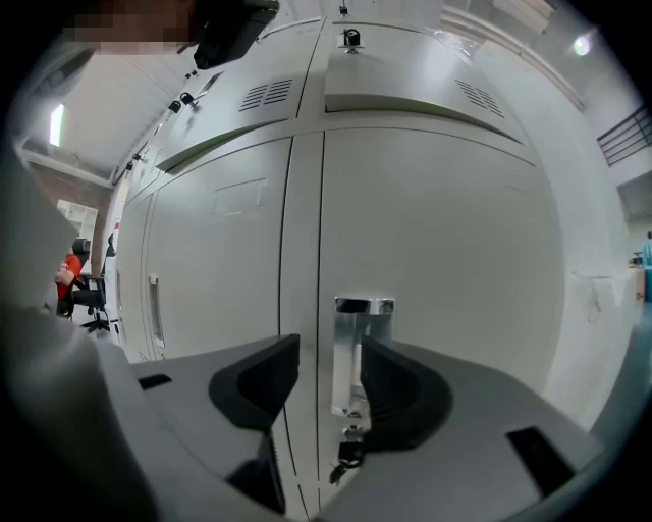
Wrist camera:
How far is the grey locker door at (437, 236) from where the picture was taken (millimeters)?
That's 96 mm.
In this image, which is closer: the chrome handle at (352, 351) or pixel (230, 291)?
Closer: the chrome handle at (352, 351)
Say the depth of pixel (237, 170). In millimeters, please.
Pixel (237, 170) sits about 132 mm away.
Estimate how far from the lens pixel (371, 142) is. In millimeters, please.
Approximately 110 mm.
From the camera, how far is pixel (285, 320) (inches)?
4.4 in.
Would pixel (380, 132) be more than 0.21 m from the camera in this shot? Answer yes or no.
no
